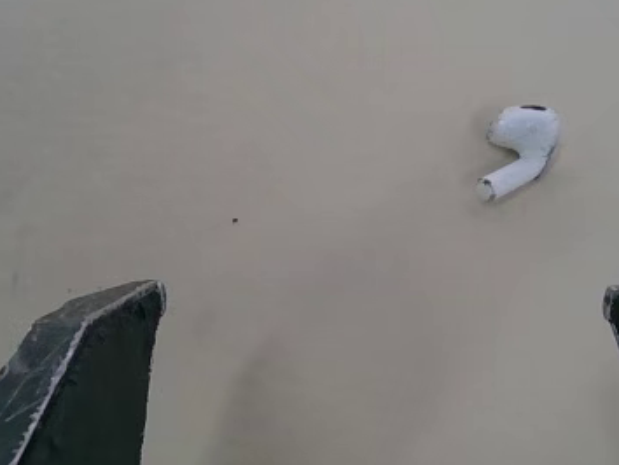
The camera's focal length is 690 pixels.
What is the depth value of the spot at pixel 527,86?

I'd say 17.6 centimeters.

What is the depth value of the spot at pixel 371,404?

I'd say 12.6 centimeters.

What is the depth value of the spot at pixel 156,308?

I'd say 10.3 centimeters.

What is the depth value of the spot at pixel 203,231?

I'd say 14.6 centimeters.

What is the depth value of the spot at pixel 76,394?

I'd say 7.1 centimeters.

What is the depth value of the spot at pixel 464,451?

I'd say 11.9 centimeters.

